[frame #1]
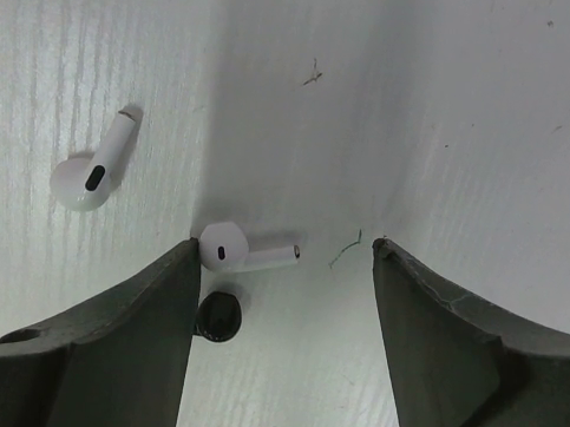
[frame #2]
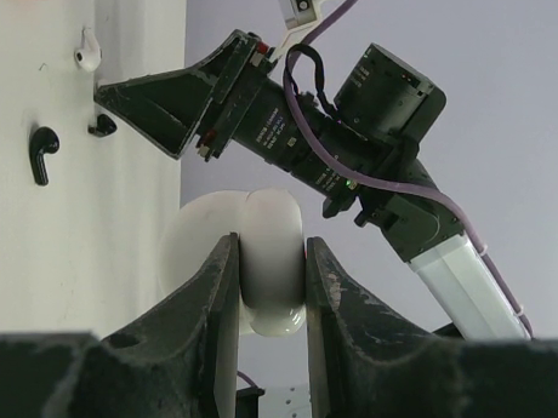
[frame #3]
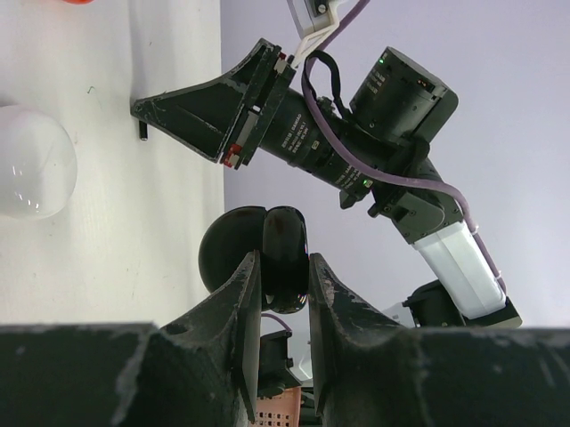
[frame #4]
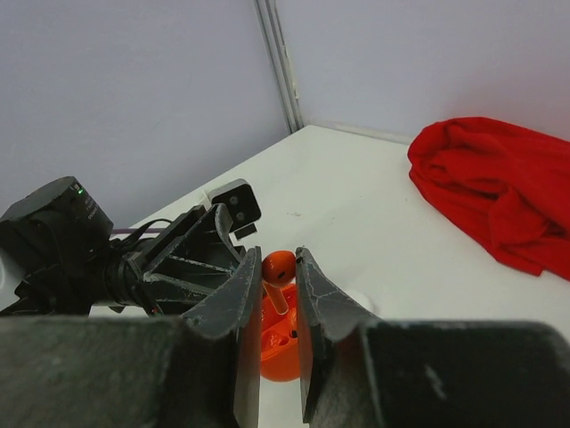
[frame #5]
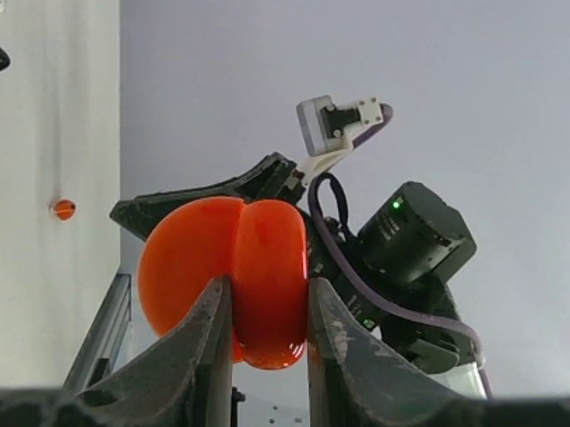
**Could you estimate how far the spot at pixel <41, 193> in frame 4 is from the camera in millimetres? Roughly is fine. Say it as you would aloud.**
Two hundred eighty millimetres.

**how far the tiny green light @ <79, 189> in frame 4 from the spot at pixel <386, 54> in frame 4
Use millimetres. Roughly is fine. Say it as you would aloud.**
Five hundred twenty-eight millimetres.

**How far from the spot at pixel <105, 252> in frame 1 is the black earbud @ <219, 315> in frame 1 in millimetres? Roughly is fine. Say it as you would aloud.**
Forty-three millimetres.

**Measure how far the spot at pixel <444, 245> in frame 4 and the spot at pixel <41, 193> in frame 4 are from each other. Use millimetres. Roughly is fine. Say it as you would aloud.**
Four hundred twenty-nine millimetres.

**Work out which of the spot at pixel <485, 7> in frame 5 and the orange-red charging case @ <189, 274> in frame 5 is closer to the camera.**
The orange-red charging case @ <189, 274> in frame 5.

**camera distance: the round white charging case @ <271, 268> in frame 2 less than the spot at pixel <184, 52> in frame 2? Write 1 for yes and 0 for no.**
1

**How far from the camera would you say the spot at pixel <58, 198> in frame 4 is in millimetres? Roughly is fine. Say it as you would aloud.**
Two hundred fifty-nine millimetres.

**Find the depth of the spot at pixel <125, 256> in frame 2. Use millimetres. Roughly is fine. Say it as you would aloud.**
Four hundred sixty-two millimetres.

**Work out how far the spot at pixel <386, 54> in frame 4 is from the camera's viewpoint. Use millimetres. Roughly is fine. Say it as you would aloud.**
Five hundred ninety-two millimetres.

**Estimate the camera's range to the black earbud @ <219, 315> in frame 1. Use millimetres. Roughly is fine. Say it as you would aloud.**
One hundred fifty-five millimetres.

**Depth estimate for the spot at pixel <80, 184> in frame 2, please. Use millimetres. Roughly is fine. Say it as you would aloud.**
Three hundred thirty millimetres.

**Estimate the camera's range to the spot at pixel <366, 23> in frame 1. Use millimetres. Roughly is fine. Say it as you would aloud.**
One hundred twenty-eight millimetres.

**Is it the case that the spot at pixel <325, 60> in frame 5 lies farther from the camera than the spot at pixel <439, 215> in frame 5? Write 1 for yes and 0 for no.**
1

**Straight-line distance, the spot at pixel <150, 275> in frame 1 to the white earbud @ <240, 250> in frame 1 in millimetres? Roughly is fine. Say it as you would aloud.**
Forty-one millimetres.

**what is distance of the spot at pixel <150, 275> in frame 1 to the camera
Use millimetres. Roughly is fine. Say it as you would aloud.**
One hundred ten millimetres.

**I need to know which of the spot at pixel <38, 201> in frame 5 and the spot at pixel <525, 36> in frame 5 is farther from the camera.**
The spot at pixel <525, 36> in frame 5.

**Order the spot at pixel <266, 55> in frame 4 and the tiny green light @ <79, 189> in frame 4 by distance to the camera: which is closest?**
The tiny green light @ <79, 189> in frame 4.

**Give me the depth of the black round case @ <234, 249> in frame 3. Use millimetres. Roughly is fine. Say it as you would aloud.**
One hundred fifty millimetres.

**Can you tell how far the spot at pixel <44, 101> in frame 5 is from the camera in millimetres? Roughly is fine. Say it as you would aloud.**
Three hundred eighty-eight millimetres.

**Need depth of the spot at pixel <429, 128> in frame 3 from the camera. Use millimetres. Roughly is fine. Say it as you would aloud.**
Two hundred seventy-eight millimetres.

